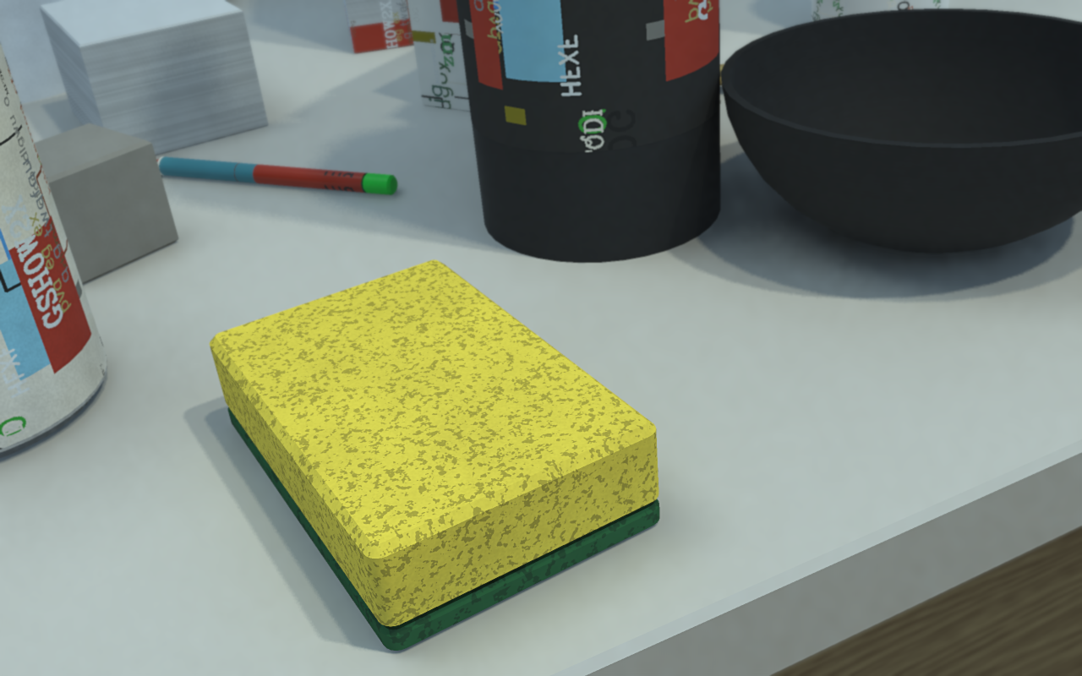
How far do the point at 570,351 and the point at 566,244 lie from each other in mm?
59

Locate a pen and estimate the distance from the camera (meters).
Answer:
[279,175], 0.457 meters

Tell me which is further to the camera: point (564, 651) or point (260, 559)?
point (260, 559)

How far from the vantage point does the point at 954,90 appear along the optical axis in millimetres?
419

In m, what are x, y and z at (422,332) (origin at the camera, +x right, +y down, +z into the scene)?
(-0.031, -0.001, 0.291)

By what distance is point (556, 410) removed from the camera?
0.836 ft

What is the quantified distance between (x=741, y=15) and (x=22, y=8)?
38.2 centimetres

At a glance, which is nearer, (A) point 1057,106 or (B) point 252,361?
(B) point 252,361

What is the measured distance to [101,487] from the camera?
293mm

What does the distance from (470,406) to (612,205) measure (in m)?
0.130

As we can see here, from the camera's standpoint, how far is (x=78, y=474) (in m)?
0.299

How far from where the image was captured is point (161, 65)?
1.615ft

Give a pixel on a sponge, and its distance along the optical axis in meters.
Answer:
(434,446), 0.247 meters

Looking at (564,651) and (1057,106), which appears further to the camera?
(1057,106)

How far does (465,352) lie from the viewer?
28.0 cm

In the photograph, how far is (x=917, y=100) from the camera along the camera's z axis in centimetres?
42.3

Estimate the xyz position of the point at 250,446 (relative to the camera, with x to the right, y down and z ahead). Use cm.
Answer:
(-7.7, 2.9, 29.7)

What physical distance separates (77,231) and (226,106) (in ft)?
0.472

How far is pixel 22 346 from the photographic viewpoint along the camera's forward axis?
299 millimetres
